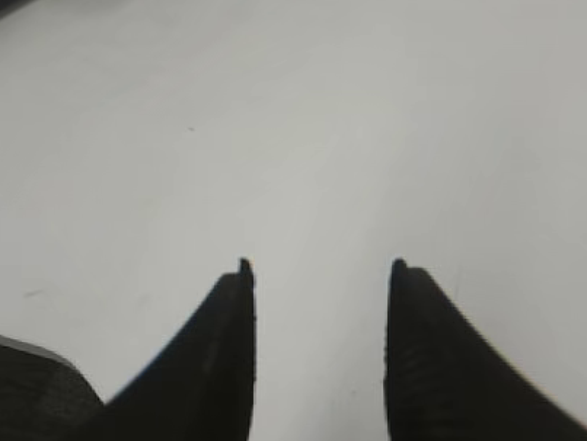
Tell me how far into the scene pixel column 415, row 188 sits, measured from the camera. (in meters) About 0.397 m
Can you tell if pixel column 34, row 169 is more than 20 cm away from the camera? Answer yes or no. Yes
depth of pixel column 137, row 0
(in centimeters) About 47.1 cm
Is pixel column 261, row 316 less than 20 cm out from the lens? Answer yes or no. No
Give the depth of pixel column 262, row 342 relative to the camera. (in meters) About 0.352 m
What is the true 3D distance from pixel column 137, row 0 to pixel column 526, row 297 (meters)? About 0.308 m
